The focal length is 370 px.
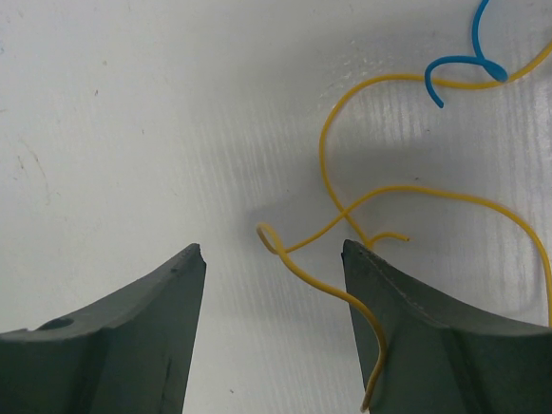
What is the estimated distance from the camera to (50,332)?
0.213ft

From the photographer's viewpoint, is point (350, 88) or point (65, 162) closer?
point (350, 88)

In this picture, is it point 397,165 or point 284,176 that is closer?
point 397,165

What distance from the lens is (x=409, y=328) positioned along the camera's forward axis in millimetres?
78

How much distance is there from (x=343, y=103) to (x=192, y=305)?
0.094 meters

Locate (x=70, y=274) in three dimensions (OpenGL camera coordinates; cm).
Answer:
(-13.5, -4.5, -24.2)

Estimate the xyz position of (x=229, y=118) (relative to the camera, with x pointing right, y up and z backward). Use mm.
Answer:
(-21, 40, -167)

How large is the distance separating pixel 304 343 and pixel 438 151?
10.8cm

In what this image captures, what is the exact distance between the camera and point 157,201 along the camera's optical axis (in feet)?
0.645

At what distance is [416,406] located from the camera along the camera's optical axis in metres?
0.075

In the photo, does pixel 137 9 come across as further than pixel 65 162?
No

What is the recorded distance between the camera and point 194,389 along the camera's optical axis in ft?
0.722

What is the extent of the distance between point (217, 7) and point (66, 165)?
0.432 ft

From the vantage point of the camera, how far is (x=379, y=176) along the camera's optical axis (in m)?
0.146

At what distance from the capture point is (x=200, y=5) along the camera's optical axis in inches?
6.31

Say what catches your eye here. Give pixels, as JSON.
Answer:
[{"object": "yellow cable", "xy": [428, 194]}, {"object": "blue cable", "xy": [482, 62]}]

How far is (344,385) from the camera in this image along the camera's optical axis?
0.579 ft
